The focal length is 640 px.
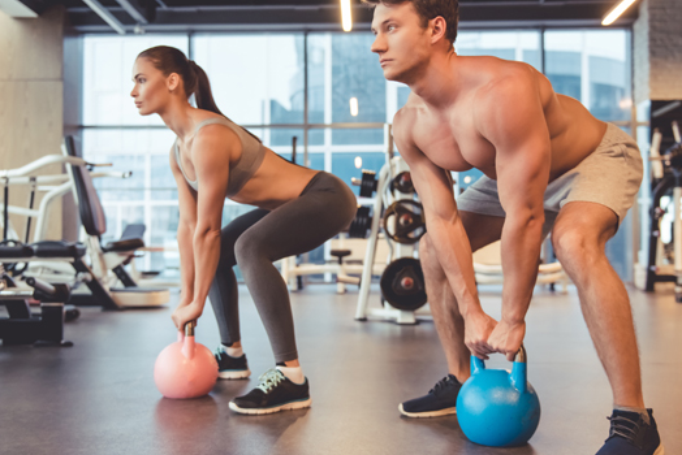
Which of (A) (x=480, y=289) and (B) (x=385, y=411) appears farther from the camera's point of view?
(A) (x=480, y=289)

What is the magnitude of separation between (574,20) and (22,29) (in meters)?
7.35

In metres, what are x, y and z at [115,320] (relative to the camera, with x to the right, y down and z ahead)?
(-1.57, 0.65, 4.40)

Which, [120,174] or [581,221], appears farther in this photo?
[120,174]

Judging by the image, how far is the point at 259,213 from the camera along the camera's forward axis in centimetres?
237

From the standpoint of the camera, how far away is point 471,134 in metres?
1.49

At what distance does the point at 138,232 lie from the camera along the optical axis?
708 centimetres

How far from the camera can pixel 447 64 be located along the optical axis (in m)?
1.50

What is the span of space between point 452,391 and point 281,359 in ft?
1.75

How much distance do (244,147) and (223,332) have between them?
0.77 m

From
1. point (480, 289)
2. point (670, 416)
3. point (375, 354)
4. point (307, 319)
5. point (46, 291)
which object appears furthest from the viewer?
point (480, 289)

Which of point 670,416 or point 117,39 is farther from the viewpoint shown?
point 117,39

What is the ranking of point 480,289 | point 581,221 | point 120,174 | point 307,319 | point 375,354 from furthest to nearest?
point 480,289 → point 120,174 → point 307,319 → point 375,354 → point 581,221

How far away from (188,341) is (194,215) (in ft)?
1.50

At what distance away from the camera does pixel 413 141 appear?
168 cm

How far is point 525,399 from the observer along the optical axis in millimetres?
1519

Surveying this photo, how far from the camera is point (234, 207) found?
29.3 feet

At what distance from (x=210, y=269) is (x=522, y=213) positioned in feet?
3.30

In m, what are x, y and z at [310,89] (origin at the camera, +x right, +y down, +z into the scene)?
(-0.42, -1.91, 8.75)

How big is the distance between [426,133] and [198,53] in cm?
794

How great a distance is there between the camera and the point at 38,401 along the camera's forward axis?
80.6 inches

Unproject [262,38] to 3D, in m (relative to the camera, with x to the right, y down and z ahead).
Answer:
(-1.11, -2.67, 8.93)

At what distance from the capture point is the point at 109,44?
29.4ft
